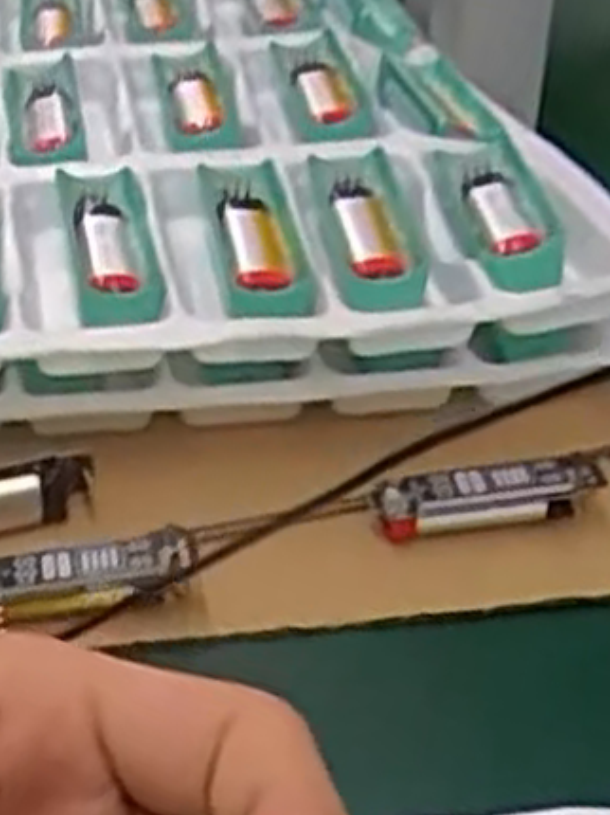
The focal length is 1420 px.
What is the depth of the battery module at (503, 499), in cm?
43.6
